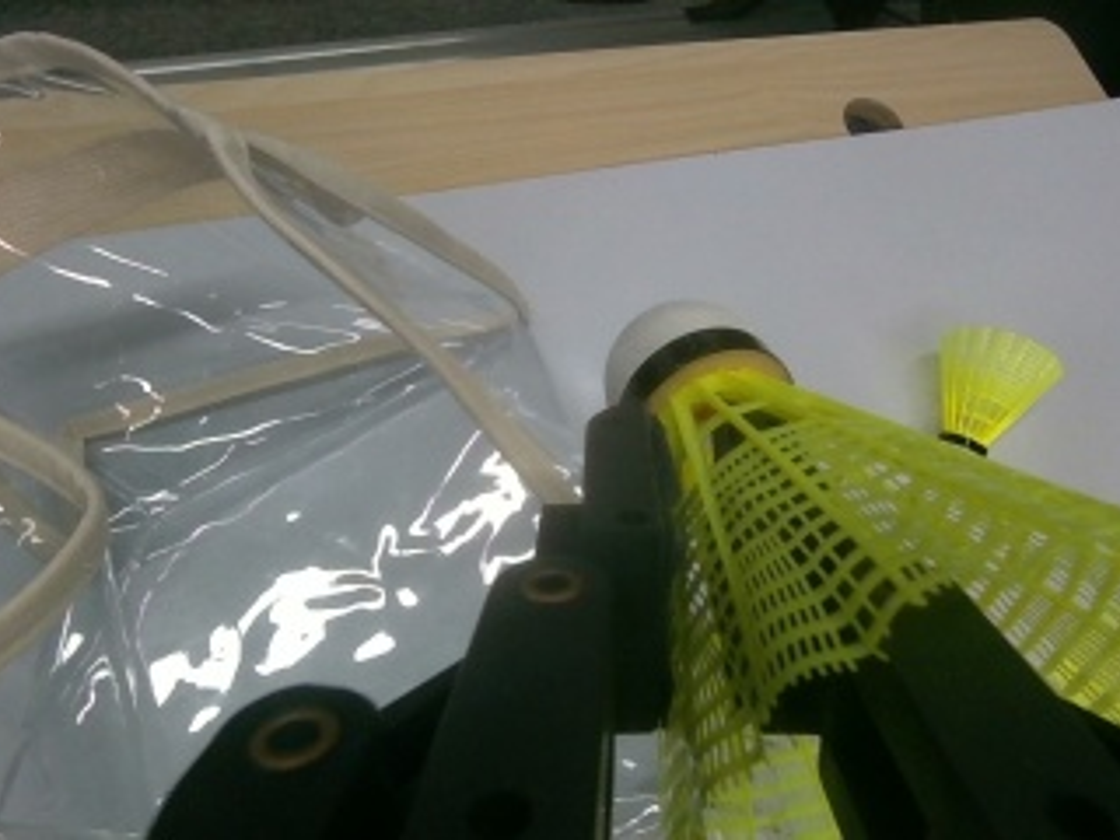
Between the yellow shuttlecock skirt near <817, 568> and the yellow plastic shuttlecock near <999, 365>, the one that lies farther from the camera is the yellow plastic shuttlecock.
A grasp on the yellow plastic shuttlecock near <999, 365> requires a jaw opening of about 6 cm.
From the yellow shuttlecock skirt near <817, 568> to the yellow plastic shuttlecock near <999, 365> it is 37 cm.
